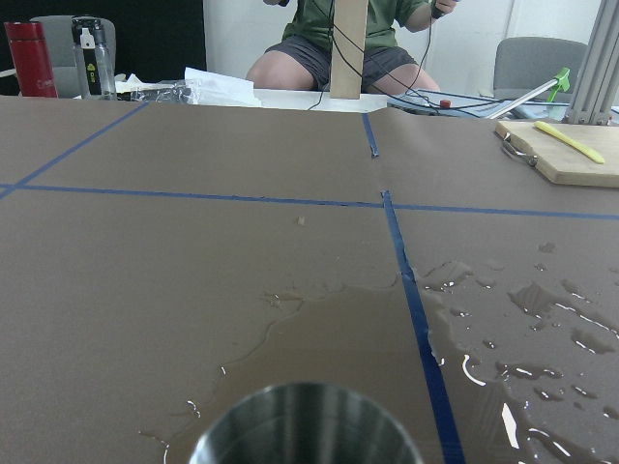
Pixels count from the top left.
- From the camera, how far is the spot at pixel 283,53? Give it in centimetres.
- 157 centimetres
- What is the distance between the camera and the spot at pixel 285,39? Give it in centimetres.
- 172 centimetres
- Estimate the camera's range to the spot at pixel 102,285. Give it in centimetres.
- 34 centimetres
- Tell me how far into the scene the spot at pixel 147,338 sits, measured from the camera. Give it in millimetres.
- 290 millimetres
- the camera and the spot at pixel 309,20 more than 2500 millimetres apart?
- no
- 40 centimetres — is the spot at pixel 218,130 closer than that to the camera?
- no
